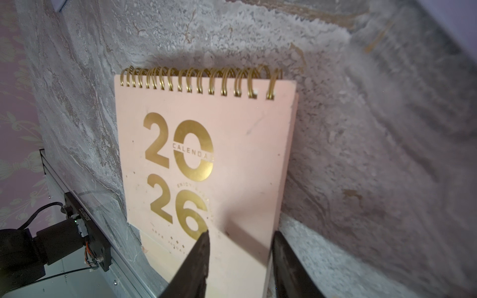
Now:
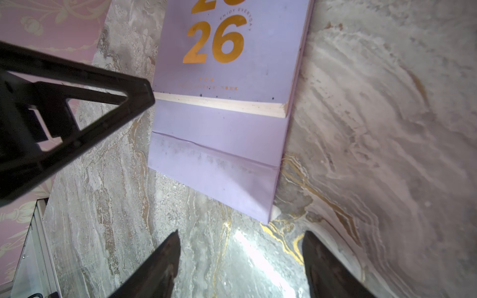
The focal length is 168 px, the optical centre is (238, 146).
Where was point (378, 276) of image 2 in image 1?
out of view
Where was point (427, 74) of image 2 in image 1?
out of view
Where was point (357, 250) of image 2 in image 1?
out of view
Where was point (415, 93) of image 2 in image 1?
out of view
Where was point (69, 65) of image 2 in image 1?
moved
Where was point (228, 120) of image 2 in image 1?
out of view
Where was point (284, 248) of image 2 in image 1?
out of view
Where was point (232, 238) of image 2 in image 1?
out of view
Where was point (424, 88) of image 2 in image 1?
out of view
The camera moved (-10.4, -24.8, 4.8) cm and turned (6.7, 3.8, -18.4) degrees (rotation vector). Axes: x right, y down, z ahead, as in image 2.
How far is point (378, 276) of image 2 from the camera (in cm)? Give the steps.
Same point in image 1: out of view, so can't triangulate
Depth by eye: about 9.4 cm
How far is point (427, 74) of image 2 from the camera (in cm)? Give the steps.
Same point in image 1: out of view, so can't triangulate
Depth by eye: about 8.9 cm
